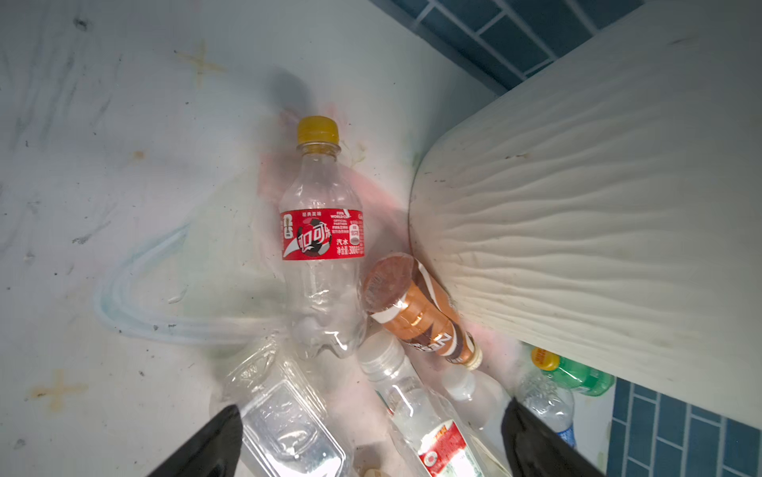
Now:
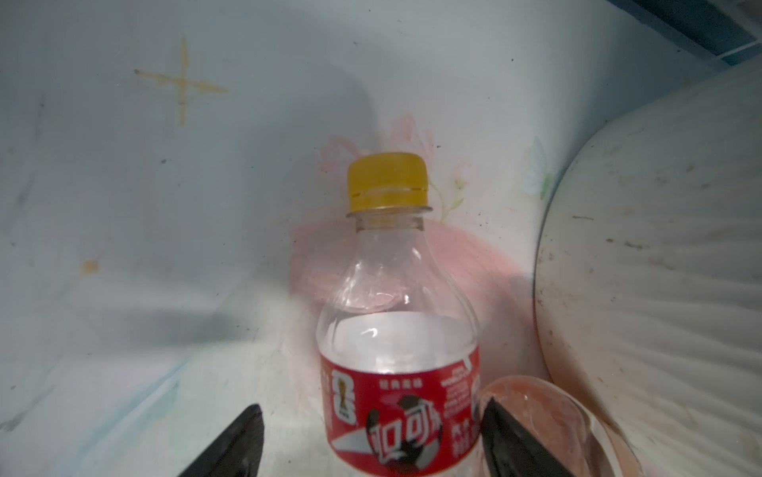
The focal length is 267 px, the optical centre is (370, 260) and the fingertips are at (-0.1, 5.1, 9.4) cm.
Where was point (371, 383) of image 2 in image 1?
[299, 214]
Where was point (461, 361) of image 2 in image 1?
[342, 209]
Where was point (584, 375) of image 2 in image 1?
[429, 260]
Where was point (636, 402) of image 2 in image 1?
[445, 263]
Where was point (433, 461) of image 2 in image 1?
[326, 252]
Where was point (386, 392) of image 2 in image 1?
[305, 218]
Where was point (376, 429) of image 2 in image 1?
[301, 236]
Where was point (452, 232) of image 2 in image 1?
[357, 175]
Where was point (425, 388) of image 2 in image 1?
[322, 216]
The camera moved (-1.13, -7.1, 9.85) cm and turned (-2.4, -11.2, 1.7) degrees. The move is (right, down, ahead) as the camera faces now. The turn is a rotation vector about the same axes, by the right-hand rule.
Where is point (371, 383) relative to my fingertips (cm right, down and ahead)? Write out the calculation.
In image 1: (299, 214)
Lens distortion: small, but non-square pixels can throw off triangulation
Depth ≈ 7.8 cm
Right of the camera ≈ 0.0 cm
Down from the camera ≈ 3.3 cm
Offset = (right, down, depth) - fingertips = (0.0, 3.3, 7.8) - (-0.1, 5.1, 9.4) = (0.1, -1.8, -1.6) cm
Would closing now pinch that exact spot? no
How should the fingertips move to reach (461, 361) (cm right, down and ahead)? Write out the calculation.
In image 1: (342, 209)
Lens distortion: small, but non-square pixels can throw off triangulation
Depth ≈ 8.4 cm
Right of the camera ≈ 2.9 cm
Down from the camera ≈ 2.9 cm
Offset = (right, down, depth) - fingertips = (2.9, 2.9, 8.4) - (-0.1, 5.1, 9.4) = (3.0, -2.2, -1.0) cm
Would closing now pinch that exact spot? no
